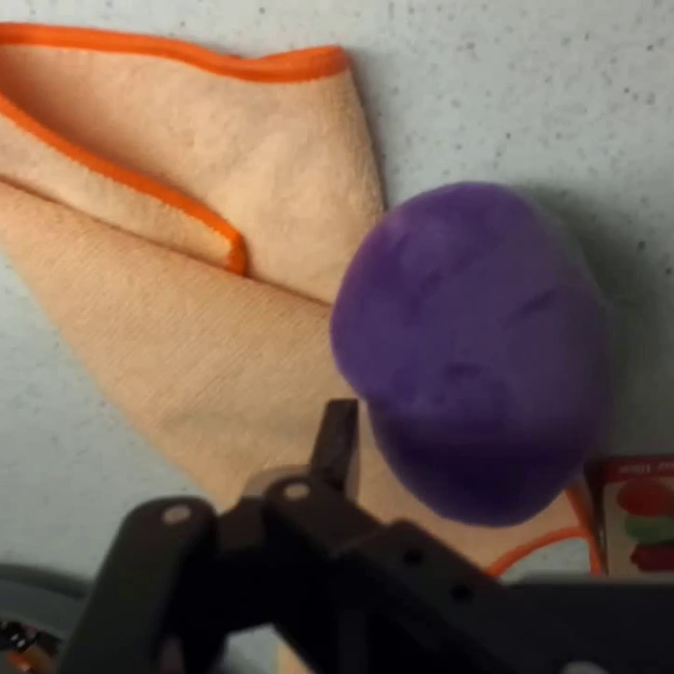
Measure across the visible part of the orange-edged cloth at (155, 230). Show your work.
Actual size ≈ 12.3 cm
Edge pixels: (141, 430), (169, 39)
Size in pixels = √((169 − 141)² + (430 − 39)²) = 392 px
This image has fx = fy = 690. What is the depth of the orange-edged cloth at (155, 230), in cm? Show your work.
Depth = focal length × actual size ÷ size in pixels = 690 × 12.3 ÷ 392 = 21.7 cm
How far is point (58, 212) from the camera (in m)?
0.20
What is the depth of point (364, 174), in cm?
18.8
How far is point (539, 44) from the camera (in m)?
0.17
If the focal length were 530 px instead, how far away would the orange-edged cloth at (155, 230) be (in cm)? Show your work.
Depth = focal length × actual size ÷ size in pixels = 530 × 12.3 ÷ 392 = 16.6 cm
